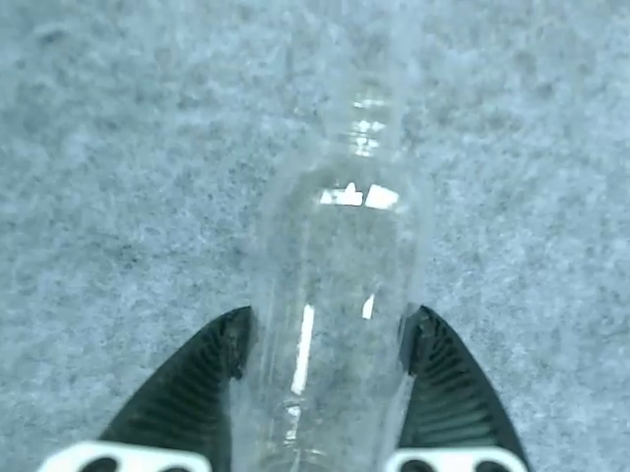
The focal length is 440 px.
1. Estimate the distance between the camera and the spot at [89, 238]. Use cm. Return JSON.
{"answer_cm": 11.7}
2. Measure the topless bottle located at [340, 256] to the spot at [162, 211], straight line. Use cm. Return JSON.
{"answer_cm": 4.8}
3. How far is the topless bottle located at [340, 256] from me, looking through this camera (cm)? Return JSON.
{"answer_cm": 11.4}
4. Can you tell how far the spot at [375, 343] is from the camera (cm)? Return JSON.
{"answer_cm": 12.1}
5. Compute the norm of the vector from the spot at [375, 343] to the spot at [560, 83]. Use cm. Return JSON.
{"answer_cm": 8.5}
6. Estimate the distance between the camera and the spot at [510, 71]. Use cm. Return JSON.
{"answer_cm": 11.6}
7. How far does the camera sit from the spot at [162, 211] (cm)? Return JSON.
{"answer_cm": 11.7}
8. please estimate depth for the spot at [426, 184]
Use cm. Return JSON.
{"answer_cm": 12.1}
